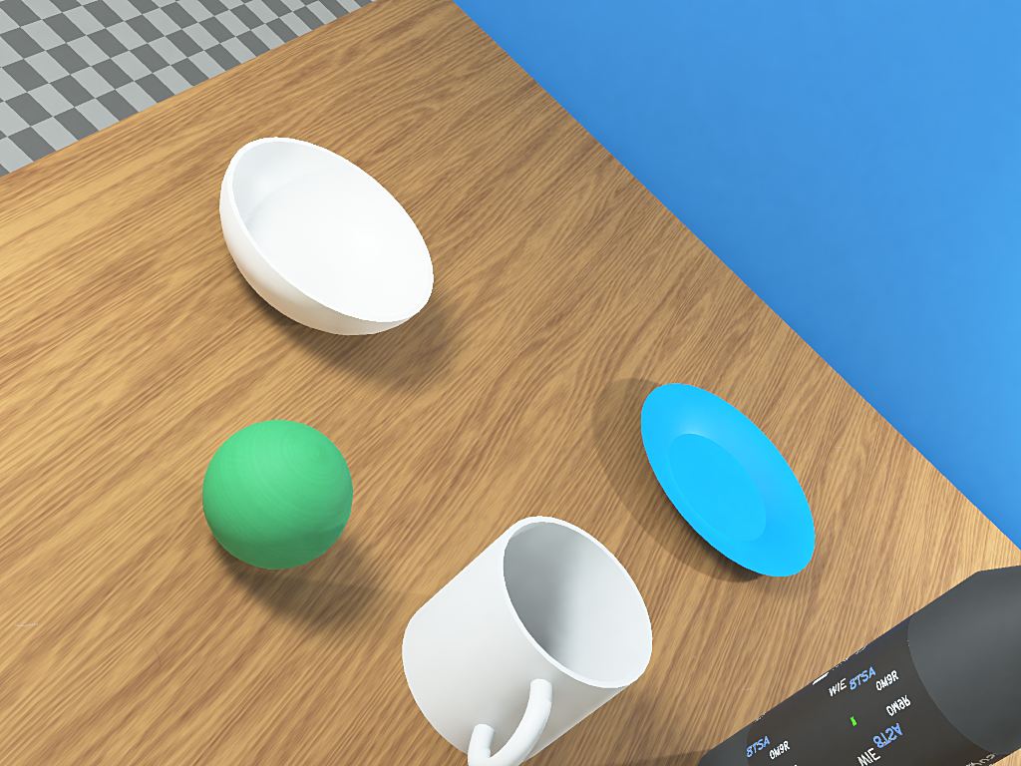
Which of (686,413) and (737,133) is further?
(737,133)

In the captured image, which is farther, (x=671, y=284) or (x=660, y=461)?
(x=671, y=284)

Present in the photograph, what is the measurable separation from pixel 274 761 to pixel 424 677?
0.089 metres

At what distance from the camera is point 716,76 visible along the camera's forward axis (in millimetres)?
1120

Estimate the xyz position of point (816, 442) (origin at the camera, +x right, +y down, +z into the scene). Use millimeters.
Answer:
(224, 43, 1067)

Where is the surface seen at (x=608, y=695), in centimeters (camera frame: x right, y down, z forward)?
(4.4, 14.0, 65.1)

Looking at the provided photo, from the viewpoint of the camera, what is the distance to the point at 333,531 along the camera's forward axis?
0.639m

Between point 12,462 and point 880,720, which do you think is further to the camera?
point 880,720

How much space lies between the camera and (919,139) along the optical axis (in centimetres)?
108.4

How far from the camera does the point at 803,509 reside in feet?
3.173

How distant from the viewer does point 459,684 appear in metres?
0.656

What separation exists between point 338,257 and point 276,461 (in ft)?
0.781

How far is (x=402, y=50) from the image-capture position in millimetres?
1044

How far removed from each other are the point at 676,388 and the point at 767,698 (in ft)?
0.717

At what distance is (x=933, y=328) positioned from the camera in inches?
45.01

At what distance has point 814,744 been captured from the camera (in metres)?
0.699

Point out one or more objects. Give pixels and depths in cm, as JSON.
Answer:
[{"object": "mug", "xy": [501, 663], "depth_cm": 64.0}, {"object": "bowl", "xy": [322, 238], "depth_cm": 83.7}]

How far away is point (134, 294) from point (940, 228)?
0.646 m
